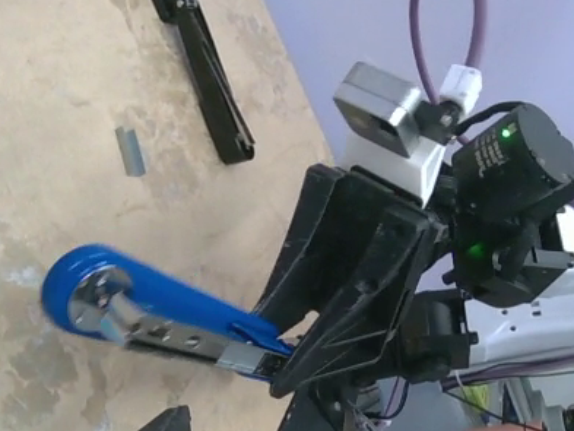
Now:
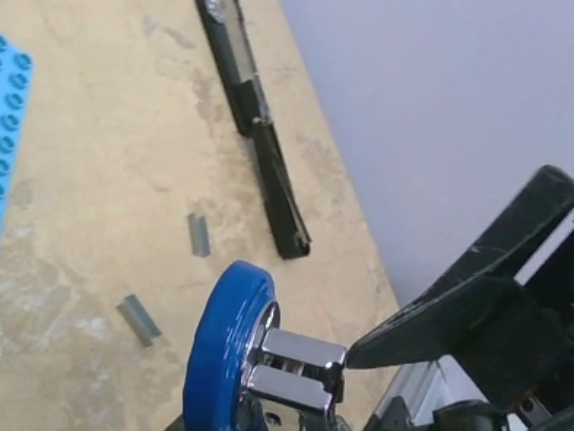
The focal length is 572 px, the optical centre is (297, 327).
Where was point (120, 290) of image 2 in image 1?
[49, 230]
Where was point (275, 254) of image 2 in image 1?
[216, 161]
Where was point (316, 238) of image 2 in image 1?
[259, 137]
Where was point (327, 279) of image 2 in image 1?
[275, 179]
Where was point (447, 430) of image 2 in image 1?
[406, 329]
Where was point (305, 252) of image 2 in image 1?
[249, 154]
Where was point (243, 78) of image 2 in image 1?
out of view
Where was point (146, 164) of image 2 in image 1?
[58, 74]
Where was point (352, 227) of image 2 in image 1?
[297, 115]
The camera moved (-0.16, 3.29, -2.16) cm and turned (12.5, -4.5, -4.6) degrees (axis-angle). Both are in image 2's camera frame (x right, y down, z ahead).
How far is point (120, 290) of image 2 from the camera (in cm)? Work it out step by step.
Match in image 1: (49, 230)
Lens distortion: small
Corrected for the turn = (49, 230) rotated by (-12.5, 4.5, 4.6) degrees = (107, 340)
Parallax in y = 340 - 290 = 50 px
Pixels from centre = 340 - 327 = 13 px
Depth = (focal length × move down - pixels from centre × move ahead) / parallax = (572 × 3.29 - 13 × (-2.16)) / 50 = (1881.88 - (-28.08)) / 50 = 1909.96 / 50 = 38.2 cm
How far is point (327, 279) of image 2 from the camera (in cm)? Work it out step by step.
Match in image 1: (275, 179)
Lens distortion: small
Corrected for the turn = (275, 179) rotated by (-12.5, 4.5, 4.6) degrees = (327, 307)
Parallax in y = 307 - 279 = 28 px
Pixels from centre = 307 - 327 = -20 px
Depth = (focal length × move down - pixels from centre × move ahead) / parallax = (572 × 3.29 - (-20) × (-2.16)) / 28 = (1881.88 - 43.2) / 28 = 1838.68 / 28 = 65.7 cm
